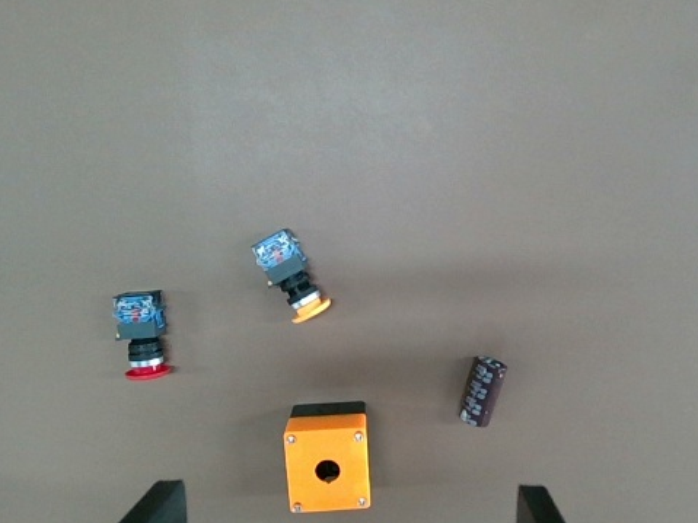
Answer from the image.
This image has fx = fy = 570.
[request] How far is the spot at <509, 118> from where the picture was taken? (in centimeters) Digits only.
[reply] 50
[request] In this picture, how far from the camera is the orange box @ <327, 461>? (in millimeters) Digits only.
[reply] 504
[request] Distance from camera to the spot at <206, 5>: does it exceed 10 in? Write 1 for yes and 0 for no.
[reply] 1
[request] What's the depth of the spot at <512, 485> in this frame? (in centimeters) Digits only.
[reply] 55
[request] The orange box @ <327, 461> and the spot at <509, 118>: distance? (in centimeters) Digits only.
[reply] 35
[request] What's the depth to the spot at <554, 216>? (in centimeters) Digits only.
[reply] 51
